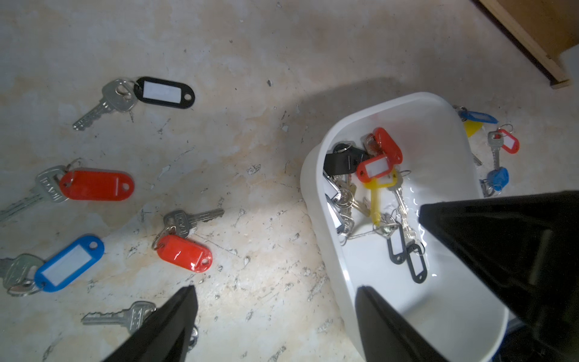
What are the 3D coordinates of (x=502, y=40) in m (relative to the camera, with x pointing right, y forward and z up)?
(0.339, 0.311, 0.203)

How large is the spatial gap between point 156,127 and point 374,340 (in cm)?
20.7

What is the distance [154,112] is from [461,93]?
38.3cm

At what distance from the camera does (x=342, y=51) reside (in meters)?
0.233

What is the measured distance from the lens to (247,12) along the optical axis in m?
0.205

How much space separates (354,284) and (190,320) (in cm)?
18.7

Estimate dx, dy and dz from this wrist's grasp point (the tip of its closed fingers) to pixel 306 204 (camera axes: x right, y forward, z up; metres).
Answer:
(0.024, 0.109, 0.028)

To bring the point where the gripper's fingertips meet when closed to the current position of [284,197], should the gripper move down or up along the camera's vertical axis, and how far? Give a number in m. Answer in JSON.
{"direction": "up", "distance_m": 0.034}

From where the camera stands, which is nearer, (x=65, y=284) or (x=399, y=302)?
(x=65, y=284)

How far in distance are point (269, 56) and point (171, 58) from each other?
0.302 ft

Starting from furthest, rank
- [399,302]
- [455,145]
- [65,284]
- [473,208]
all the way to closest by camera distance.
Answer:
1. [399,302]
2. [455,145]
3. [65,284]
4. [473,208]

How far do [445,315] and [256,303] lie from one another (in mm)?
219

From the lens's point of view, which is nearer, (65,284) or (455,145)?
(65,284)

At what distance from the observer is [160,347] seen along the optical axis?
6.6cm

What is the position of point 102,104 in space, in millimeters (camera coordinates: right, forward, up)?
(-151, 169, 60)

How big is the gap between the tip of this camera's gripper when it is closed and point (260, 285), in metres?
0.115

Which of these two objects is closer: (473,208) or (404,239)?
(473,208)

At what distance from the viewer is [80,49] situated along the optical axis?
0.167m

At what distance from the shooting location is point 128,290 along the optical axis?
0.169 metres

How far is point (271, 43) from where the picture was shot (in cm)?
21.1

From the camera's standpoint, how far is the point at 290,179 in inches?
8.29

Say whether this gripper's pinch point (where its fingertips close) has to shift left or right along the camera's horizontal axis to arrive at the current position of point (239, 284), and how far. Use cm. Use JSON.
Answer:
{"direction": "left", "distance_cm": 4.1}

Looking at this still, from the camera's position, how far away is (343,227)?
8.59 inches

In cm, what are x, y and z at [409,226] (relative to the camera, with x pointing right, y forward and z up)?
(15.2, 24.4, -5.1)

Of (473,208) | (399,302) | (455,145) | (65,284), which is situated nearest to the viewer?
(473,208)

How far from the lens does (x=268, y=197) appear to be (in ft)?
0.669

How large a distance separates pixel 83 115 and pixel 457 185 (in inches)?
13.34
